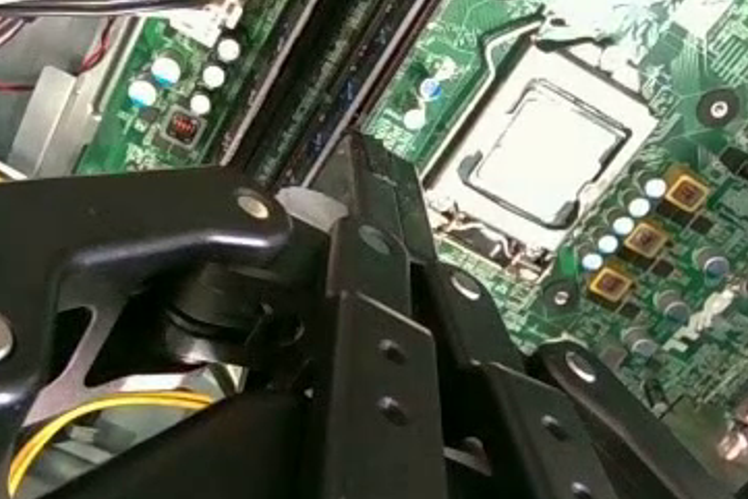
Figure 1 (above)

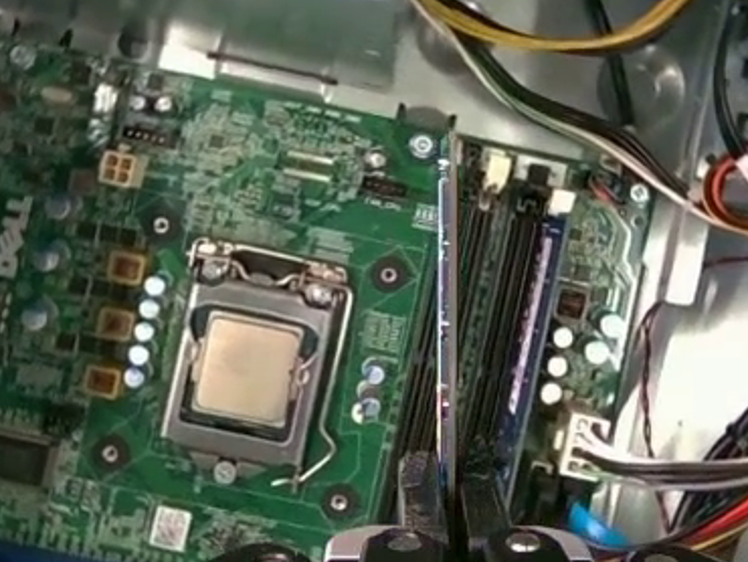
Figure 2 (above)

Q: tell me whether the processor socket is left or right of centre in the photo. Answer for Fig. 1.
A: Right
